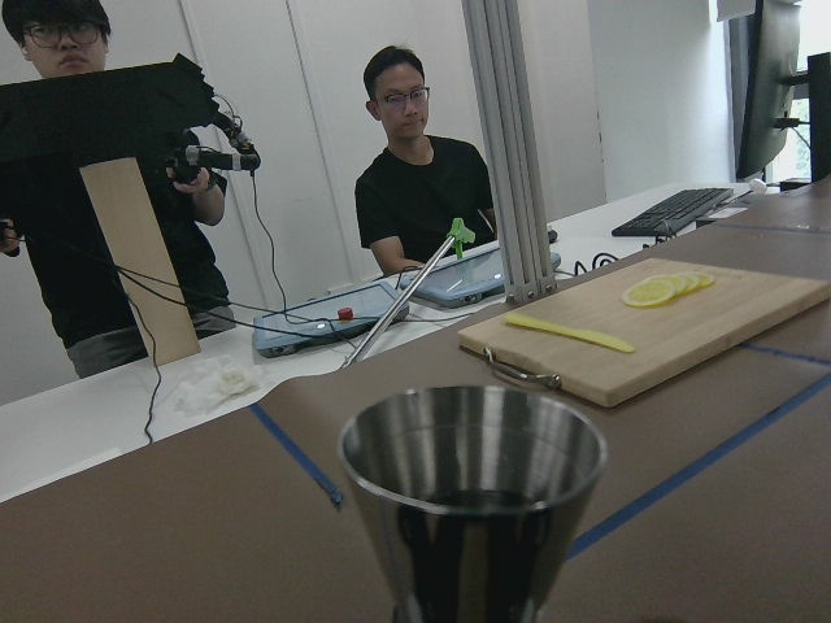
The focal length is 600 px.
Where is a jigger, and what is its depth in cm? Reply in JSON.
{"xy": [474, 479], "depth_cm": 12.9}
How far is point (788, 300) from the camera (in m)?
0.613
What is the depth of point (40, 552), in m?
0.474
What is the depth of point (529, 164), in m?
0.764
